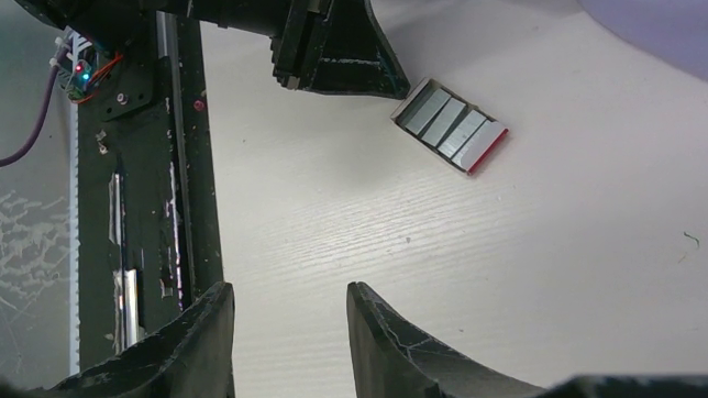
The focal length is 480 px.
Prompt: How far does the hand have to reach forward to get level with the purple cloth at [686, 14]?
Response: 18.6 centimeters.

Prompt: Tell me the sideways offset of the purple cloth at [686, 14] relative to the end effector.
Response: 22.4 centimeters right.

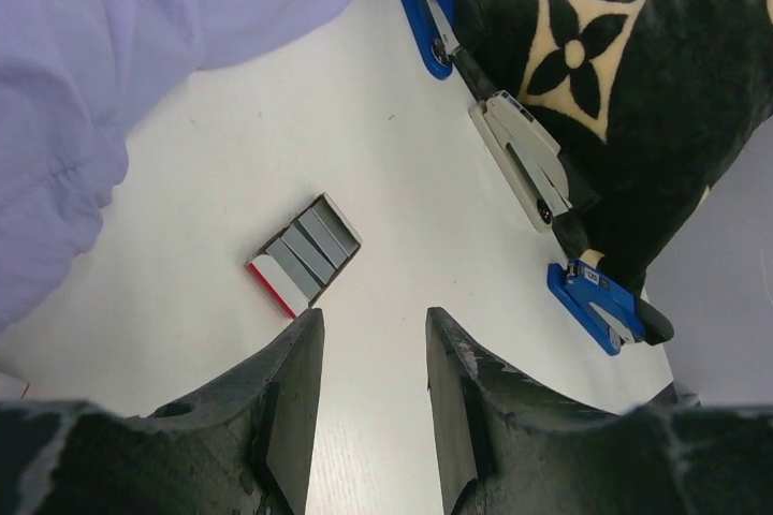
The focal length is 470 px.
Prompt: How far does the hand have to reach forward to get level with the purple cloth at [45, 72]?
Response: 3.3 centimeters.

Prompt: Tell me the sideways offset of the purple cloth at [45, 72] relative to the end effector.
Response: 8.5 centimeters left.

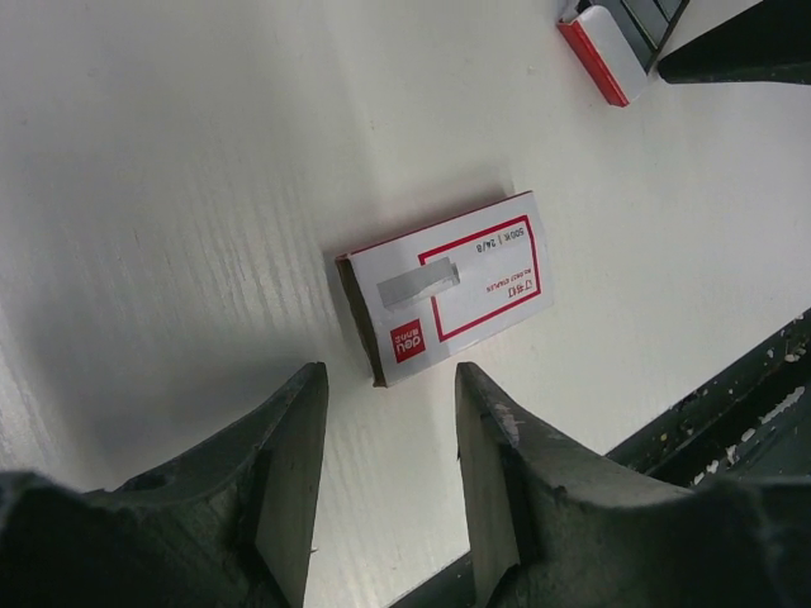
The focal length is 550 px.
Prompt: How far does the hand have to reach forward to get level with the red-and-white box at [445, 284]?
Response: 2.3 centimeters.

Prompt: Tell me the sideways offset of the red-and-white box at [445, 284] relative to the end effector.
Response: 1.6 centimeters right.

